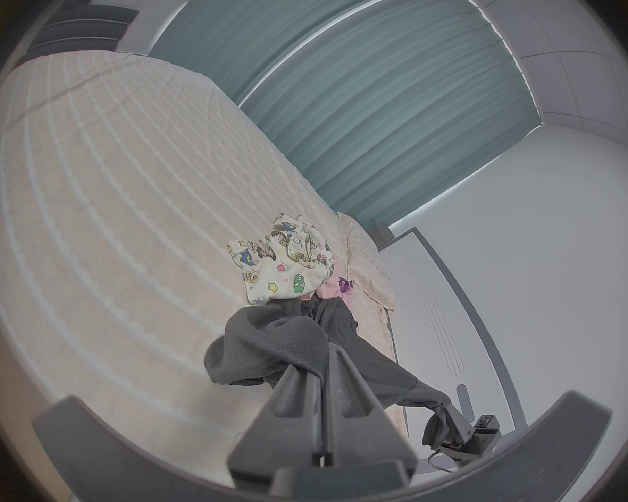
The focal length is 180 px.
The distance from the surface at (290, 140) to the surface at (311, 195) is 0.69 meters.
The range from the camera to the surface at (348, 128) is 1.32 meters.
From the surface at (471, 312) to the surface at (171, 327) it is 1.04 meters.
